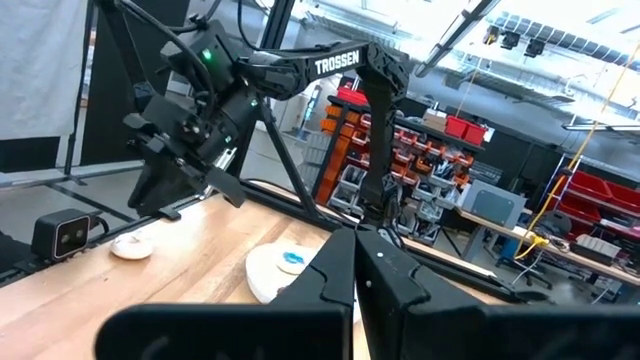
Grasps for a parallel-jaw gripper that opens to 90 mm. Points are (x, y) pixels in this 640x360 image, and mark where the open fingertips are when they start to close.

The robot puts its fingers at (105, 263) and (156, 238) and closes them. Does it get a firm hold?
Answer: Yes

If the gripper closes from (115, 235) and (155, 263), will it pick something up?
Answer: Yes

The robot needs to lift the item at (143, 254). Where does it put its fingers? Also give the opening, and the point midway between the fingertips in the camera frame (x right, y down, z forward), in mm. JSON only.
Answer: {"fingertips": [[108, 260], [154, 239]], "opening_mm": 79, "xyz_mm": [-246, 89, 422]}

